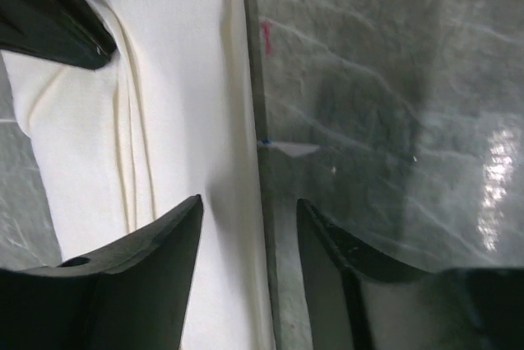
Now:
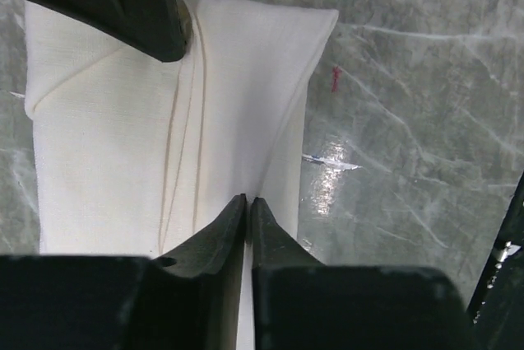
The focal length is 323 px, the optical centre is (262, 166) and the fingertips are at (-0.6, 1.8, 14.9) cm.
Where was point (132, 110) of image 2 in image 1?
[85, 121]
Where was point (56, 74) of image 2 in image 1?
[26, 99]
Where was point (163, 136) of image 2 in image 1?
[112, 141]
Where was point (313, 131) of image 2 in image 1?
[256, 110]
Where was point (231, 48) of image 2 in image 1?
[148, 34]
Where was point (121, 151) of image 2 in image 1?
[85, 160]
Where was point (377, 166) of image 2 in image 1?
[348, 143]
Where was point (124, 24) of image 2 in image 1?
[32, 44]
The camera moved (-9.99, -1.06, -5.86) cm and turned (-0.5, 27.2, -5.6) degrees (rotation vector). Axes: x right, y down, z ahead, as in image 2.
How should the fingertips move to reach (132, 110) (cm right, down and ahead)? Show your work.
Same point in image 1: (85, 121)
Lens distortion: small
Corrected for the turn = (85, 121) rotated by (0.5, -27.2, 5.6) degrees = (-205, 55)
Parallax in x = -205 - 132 = -337 px
Pixels from centre = -205 - 262 = -467 px
Depth = (focal length * move right - pixels from centre * move ahead) / parallax = (323 * (-9.99) - (-467) * (-5.86)) / (-337) = (-3226.77 - 2736.62) / (-337) = -5963.39 / (-337) = 17.7 cm
Right of the camera = (x - centre x) * depth / focal length = (132 - 262) * 17.7 / 323 = -7.1 cm
Down from the camera = (y - centre y) * depth / focal length = (110 - 166) * 17.7 / 323 = -3.1 cm
From the fingertips = (right, down, depth) - fingertips = (-7.1, -3.1, 17.7) - (-0.6, 1.8, 14.9) = (-6.5, -4.9, 2.8) cm
If I closed now, would that point be between the fingertips? no
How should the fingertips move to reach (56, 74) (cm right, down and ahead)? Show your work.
Same point in image 1: (26, 99)
Lens distortion: small
Corrected for the turn = (26, 99) rotated by (0.5, -27.2, 5.6) degrees = (-364, -10)
Parallax in x = -364 - 56 = -420 px
Pixels from centre = -364 - 262 = -626 px
Depth = (focal length * move right - pixels from centre * move ahead) / parallax = (323 * (-9.99) - (-626) * (-5.86)) / (-420) = (-3226.77 - 3668.36) / (-420) = -6895.13 / (-420) = 16.4 cm
Right of the camera = (x - centre x) * depth / focal length = (56 - 262) * 16.4 / 323 = -10.5 cm
Down from the camera = (y - centre y) * depth / focal length = (74 - 166) * 16.4 / 323 = -4.7 cm
From the fingertips = (right, down, depth) - fingertips = (-10.5, -4.7, 16.4) - (-0.6, 1.8, 14.9) = (-9.9, -6.5, 1.5) cm
If I closed now, would that point be between the fingertips? no
